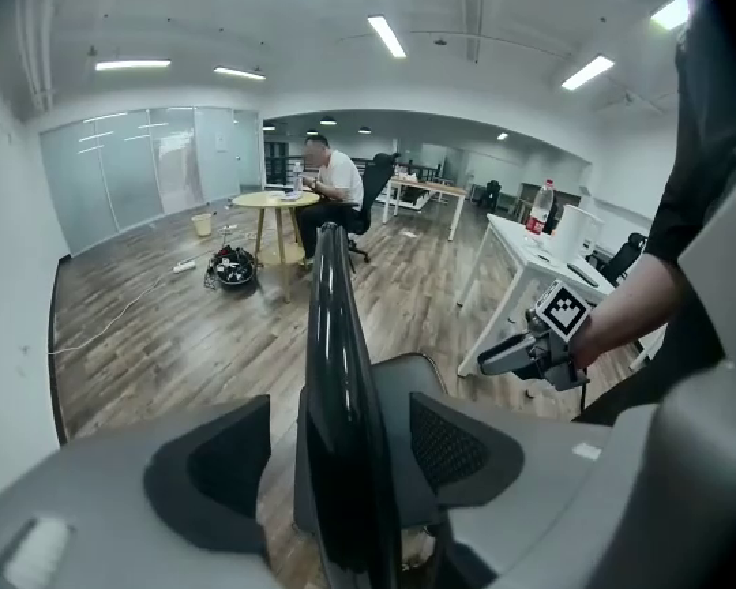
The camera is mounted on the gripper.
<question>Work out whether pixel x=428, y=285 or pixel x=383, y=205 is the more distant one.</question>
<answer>Pixel x=383, y=205</answer>
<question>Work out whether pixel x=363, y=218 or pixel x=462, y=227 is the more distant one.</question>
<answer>Pixel x=462, y=227</answer>
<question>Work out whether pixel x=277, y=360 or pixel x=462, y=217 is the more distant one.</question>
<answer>Pixel x=462, y=217</answer>
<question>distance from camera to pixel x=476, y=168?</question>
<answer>5.2 m</answer>
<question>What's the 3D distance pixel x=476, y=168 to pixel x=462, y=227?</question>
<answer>2.9 m</answer>
